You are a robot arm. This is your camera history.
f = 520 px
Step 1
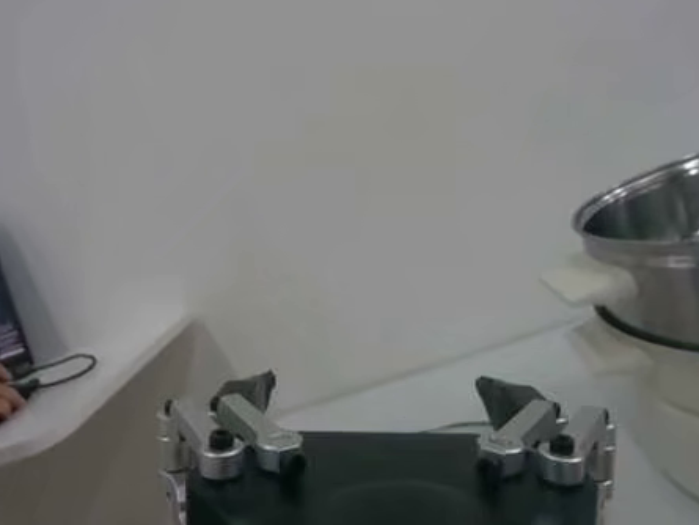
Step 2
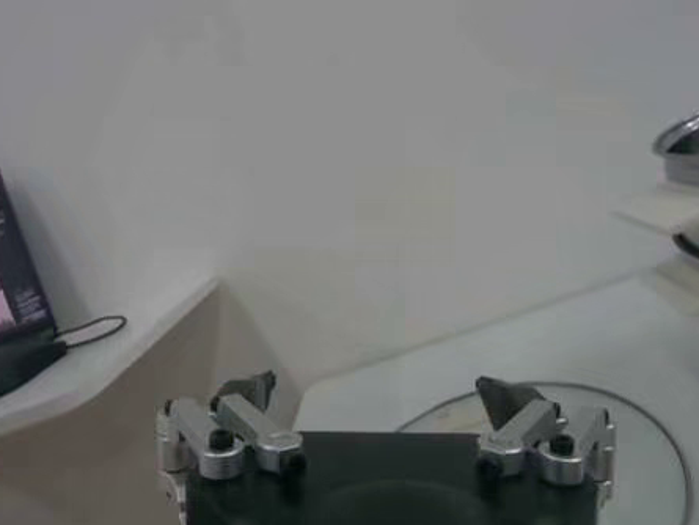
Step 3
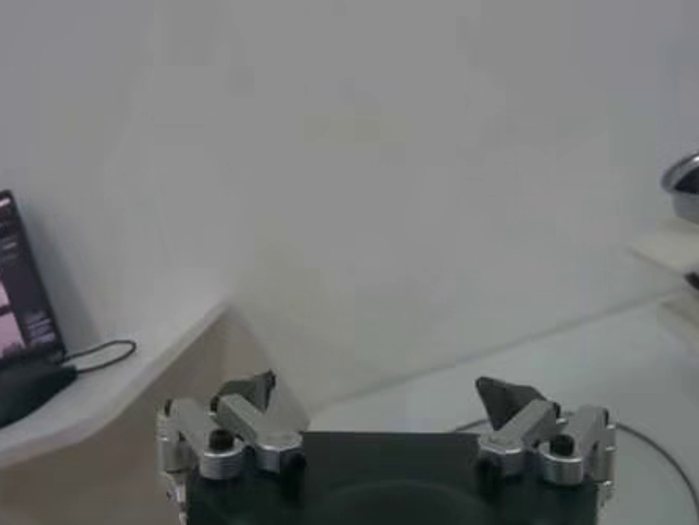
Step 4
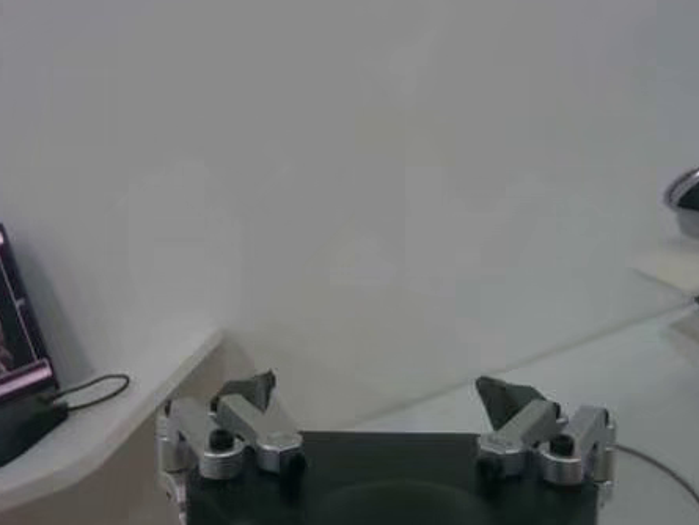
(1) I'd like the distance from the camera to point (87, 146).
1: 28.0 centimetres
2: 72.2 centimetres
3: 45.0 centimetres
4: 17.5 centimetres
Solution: 2
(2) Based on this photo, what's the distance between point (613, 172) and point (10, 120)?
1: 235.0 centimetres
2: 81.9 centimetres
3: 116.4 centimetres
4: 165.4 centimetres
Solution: 2
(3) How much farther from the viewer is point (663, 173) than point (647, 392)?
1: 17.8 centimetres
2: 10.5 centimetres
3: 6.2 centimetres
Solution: 2
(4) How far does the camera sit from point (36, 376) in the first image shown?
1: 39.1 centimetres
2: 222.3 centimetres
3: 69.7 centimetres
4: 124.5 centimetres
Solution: 3
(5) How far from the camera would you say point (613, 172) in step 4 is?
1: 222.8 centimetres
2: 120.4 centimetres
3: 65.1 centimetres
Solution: 3
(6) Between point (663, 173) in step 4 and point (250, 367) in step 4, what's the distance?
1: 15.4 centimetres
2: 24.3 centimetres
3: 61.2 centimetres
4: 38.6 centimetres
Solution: 3
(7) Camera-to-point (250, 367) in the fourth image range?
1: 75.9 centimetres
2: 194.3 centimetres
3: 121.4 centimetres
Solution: 1
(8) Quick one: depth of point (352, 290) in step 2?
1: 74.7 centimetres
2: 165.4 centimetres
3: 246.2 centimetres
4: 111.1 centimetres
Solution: 1
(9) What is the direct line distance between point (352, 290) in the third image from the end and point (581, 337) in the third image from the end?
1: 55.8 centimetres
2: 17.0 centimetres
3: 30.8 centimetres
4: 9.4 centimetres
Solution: 3
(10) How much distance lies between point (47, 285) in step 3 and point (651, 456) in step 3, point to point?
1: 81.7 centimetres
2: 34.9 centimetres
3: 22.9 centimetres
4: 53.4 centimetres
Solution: 1
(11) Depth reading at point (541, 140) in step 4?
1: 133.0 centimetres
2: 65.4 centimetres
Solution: 2
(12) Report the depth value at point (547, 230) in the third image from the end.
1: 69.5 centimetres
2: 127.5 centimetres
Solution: 1
